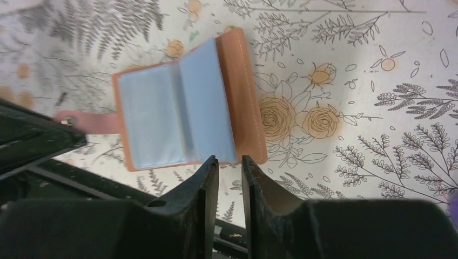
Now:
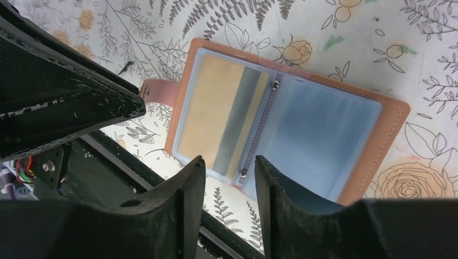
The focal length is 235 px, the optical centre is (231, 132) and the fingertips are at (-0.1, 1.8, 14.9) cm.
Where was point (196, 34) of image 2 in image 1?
[107, 57]
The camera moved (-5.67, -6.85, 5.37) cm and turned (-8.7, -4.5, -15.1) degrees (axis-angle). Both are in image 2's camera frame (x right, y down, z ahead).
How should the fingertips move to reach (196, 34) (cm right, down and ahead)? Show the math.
In image 1: (107, 57)
Lens distortion: small
With the camera's turn undone = (107, 57) rotated by (8.7, 4.5, 15.1) degrees = (151, -10)
Shift in x = 151 - 196 = -45 px
Pixels from centre = 151 - 231 = -80 px
Depth = (focal length × move right - pixels from centre × move ahead) / shift = (235 × (-5.67) - (-80) × 5.37) / (-45) = (-1332.45 - (-429.6)) / (-45) = -902.85 / (-45) = 20.1 cm
Right of the camera = (x - centre x) × depth / focal length = (196 - 231) × 20.1 / 235 = -3.0 cm
Down from the camera = (y - centre y) × depth / focal length = (34 - 132) × 20.1 / 235 = -8.4 cm
Offset = (right, down, depth) - fingertips = (-3.0, -8.4, 20.1) - (-0.1, 1.8, 14.9) = (-2.9, -10.2, 5.2) cm
Between the fingers? no
